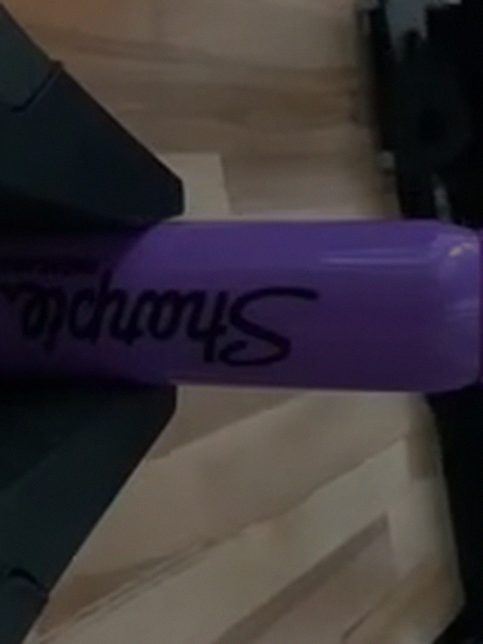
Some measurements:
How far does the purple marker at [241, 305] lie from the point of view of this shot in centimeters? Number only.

8.9

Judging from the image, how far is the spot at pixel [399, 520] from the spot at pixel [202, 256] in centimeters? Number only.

55.8

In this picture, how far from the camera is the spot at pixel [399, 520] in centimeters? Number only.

62.3

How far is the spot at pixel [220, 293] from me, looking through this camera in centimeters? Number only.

8.9

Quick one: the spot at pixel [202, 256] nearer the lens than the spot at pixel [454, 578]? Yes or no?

yes

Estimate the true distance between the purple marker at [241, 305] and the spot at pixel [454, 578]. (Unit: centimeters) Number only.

63.6

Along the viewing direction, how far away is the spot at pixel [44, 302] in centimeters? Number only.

9.1

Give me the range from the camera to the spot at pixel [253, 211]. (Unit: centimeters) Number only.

52.0

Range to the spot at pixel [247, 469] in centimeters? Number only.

49.3

